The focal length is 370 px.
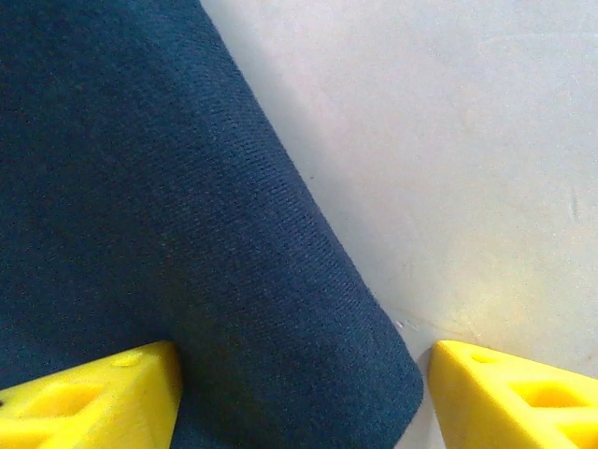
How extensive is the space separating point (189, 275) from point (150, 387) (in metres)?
0.03

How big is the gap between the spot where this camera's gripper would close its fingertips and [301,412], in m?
0.01

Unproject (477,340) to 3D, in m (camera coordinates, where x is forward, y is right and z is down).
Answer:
(0.087, 0.042, 0.028)

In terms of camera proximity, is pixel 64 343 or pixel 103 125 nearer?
pixel 103 125

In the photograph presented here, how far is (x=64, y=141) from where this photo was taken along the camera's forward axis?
7.7cm

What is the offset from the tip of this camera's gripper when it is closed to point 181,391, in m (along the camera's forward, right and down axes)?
(0.002, -0.033, 0.009)

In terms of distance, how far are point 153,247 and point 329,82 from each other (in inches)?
1.98

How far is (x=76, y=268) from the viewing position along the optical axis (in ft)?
0.30

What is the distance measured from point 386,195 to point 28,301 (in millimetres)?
99

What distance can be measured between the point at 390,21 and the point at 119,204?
0.214ft

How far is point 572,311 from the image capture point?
8.0 cm

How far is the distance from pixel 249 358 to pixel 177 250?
29 millimetres

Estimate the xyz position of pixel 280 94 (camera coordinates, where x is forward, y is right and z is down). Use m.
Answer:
(0.075, -0.004, -0.027)

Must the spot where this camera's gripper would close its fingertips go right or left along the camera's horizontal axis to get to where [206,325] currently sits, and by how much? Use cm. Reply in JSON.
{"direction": "left", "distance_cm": 2.2}

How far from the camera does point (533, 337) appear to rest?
0.274 ft

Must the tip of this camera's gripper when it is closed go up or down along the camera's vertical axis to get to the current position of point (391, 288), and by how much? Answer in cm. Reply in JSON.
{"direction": "up", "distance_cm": 2.0}

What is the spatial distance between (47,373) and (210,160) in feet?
0.29

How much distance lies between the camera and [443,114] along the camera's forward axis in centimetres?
7.1

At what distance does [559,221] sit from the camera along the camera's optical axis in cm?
7.4

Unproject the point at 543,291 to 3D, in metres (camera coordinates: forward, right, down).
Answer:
(0.079, 0.053, 0.015)

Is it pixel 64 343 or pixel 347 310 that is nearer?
pixel 347 310

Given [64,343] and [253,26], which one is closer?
[253,26]

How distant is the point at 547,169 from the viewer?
2.78 inches

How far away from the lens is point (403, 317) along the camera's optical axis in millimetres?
89

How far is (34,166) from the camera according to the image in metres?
0.08
